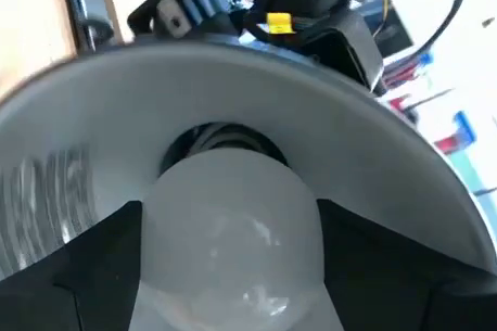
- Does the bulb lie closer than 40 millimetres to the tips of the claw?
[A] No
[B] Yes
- [B] Yes
